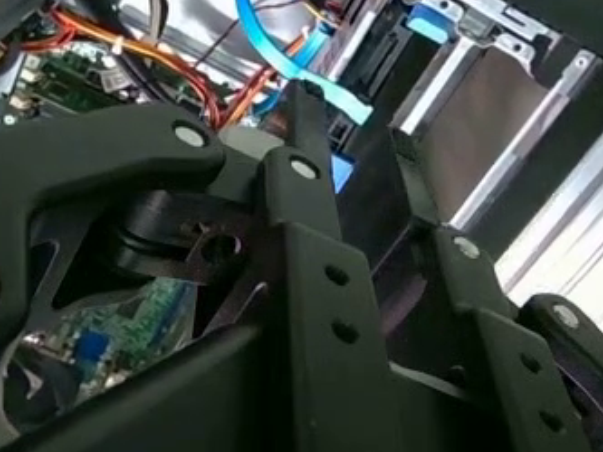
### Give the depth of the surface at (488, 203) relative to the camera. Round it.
0.31 meters

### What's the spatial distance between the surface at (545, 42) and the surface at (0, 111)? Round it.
0.34 meters

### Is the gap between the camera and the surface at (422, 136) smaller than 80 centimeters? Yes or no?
yes

